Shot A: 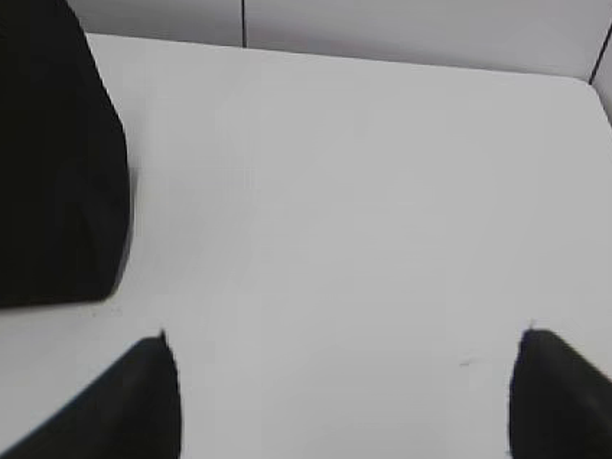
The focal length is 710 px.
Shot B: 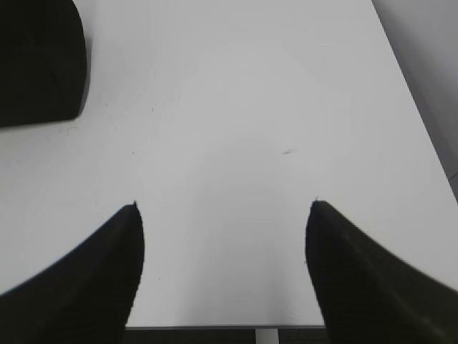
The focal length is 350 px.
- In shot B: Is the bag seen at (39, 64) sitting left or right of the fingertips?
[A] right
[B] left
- B
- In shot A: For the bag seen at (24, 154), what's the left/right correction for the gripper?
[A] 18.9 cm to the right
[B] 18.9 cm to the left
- B
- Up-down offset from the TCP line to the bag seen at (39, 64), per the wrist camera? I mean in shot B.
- 1.4 cm up
